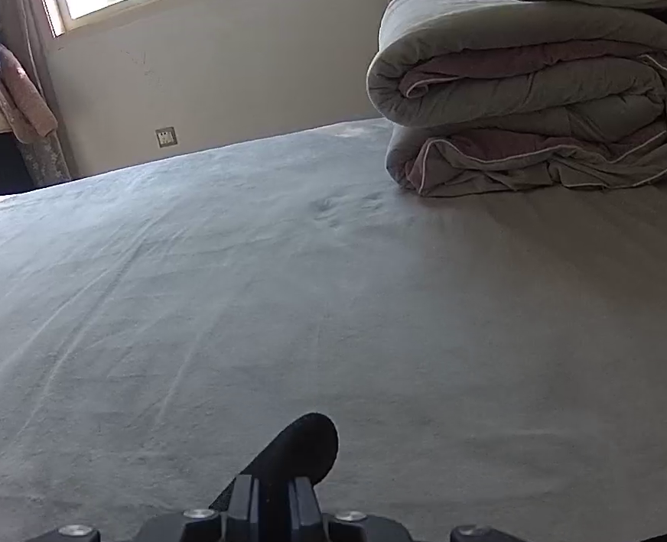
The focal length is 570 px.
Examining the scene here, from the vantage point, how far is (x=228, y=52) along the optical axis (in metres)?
2.245

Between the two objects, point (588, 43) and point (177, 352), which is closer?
point (177, 352)

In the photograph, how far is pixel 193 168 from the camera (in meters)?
1.267

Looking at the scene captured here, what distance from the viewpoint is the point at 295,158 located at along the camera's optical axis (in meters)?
1.153

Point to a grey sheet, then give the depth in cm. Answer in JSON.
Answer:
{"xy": [267, 301], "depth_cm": 65.2}

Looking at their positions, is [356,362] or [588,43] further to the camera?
[588,43]

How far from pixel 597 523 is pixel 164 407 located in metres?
0.389

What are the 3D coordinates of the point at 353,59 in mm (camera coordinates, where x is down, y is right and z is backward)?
(-876, 95, -2235)

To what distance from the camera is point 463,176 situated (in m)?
0.817

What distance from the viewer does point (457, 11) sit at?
737 millimetres

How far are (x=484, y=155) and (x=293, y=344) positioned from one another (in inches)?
16.85

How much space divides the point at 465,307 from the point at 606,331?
0.146m

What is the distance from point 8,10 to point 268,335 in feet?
7.749

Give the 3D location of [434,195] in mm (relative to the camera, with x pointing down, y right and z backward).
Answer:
(-114, 149, -830)

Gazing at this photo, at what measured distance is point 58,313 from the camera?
0.735m

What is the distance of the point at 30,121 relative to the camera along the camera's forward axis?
2213 millimetres

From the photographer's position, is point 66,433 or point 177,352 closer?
point 66,433

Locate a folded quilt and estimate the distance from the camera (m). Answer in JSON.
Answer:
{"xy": [534, 95], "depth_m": 0.751}

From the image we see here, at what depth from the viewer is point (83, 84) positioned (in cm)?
230.6
